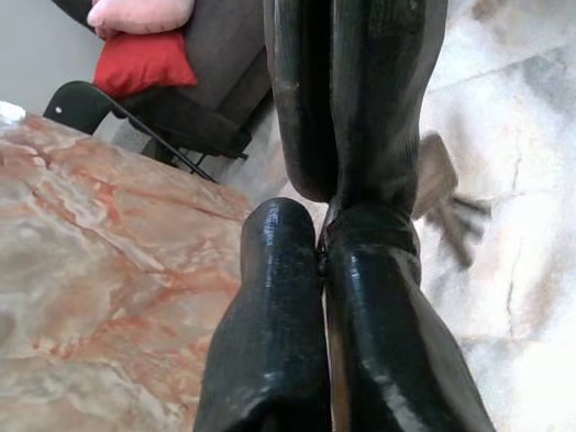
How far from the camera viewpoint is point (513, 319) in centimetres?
80.7

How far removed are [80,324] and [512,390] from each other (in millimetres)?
708

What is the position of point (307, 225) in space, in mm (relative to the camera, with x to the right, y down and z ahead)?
(4, 2, 88)

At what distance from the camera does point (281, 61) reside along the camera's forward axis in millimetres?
86

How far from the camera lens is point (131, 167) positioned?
3.314ft

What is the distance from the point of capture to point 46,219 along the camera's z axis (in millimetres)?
750

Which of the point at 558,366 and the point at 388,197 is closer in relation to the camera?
the point at 388,197

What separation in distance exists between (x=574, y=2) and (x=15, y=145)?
1.14 metres

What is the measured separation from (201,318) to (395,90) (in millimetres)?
755

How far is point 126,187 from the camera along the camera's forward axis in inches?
37.24

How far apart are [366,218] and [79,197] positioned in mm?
852

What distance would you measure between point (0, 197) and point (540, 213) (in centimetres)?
94.4

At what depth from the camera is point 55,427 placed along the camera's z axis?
1.707 ft

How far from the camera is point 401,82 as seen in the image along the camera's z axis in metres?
0.08

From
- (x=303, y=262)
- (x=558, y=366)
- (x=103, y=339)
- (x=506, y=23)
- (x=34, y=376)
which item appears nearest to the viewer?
(x=303, y=262)

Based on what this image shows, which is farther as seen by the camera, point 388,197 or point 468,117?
point 468,117

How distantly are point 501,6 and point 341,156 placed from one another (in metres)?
1.18

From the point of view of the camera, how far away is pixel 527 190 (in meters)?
0.86

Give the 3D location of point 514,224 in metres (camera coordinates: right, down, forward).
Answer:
(0.436, 0.017, 0.862)

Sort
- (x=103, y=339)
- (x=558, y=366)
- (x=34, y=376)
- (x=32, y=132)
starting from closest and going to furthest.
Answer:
(x=34, y=376) → (x=103, y=339) → (x=558, y=366) → (x=32, y=132)

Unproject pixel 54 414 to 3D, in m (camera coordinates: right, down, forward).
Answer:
(-0.276, 0.235, 0.530)

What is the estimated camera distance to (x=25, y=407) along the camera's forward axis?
1.701 ft
